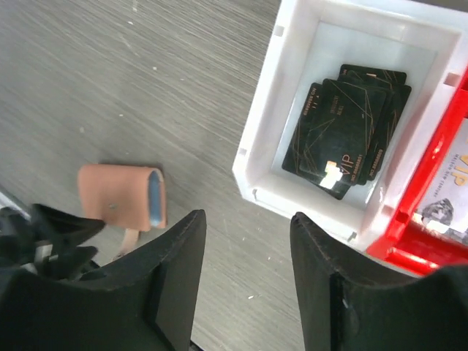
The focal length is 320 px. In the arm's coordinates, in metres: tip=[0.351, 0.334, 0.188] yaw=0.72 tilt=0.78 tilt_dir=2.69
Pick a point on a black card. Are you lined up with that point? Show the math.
Black card: at (352, 102)
Going straight down, the gripper lands at: (310, 171)
Gap right in the picture ≈ 0.035 m
Gap up in the picture ≈ 0.063 m
Picture right, in the arm's axes = (cos(yaw), sin(yaw)) = (cos(0.72), sin(0.72)) = (0.752, 0.659)
Picture up, in the arm's axes = (-sin(yaw), cos(yaw)) = (-0.659, 0.752)
Move = gap right · picture right + gap up · picture up = 0.035 · (0.752, 0.659) + 0.063 · (-0.659, 0.752) = (-0.015, 0.070) m
New position = tip + move = (0.351, 0.334) + (-0.015, 0.070) = (0.336, 0.404) m
Length of the move = √((-0.015)² + 0.070²) = 0.072 m
Lined up (within 0.02 m)? 0.072 ≥ 0.02, so no
